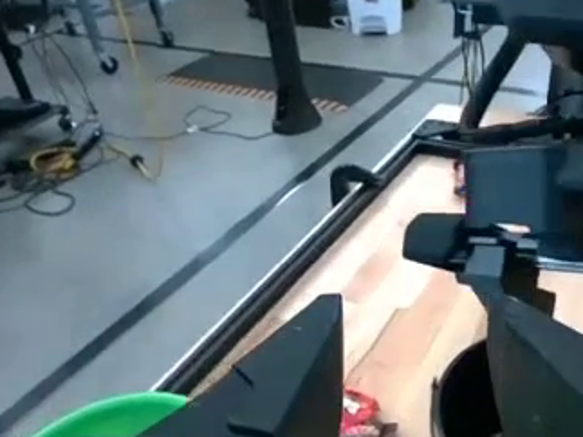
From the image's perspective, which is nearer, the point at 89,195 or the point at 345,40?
the point at 89,195

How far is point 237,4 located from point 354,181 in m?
4.90

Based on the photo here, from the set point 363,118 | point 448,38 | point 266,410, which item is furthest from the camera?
point 448,38

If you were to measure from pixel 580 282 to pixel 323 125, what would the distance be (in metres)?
2.55

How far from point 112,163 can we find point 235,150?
0.62 metres

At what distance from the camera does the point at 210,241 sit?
7.696ft

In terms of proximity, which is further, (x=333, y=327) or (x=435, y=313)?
(x=435, y=313)

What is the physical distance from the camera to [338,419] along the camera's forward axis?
96 mm

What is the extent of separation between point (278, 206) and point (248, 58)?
1.99 meters

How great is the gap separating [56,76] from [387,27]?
2.29 meters

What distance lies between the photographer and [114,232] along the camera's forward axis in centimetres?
251.7

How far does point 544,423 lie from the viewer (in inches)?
3.03

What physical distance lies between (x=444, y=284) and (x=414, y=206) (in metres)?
0.17

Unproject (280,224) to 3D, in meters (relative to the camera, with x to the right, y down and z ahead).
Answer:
(-0.036, 0.025, 2.356)

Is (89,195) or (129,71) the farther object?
(129,71)

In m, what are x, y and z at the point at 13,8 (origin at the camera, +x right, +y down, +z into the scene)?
(-1.696, -1.297, 3.818)

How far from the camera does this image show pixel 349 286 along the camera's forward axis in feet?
2.20

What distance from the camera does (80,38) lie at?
15.599 ft

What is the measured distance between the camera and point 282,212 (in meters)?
2.43

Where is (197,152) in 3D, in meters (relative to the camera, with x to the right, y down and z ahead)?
(-0.461, -0.332, 3.027)

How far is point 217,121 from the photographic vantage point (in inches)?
130.74

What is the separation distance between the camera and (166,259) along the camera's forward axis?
2288 millimetres

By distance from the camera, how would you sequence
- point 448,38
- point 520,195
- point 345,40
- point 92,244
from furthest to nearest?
1. point 345,40
2. point 448,38
3. point 92,244
4. point 520,195
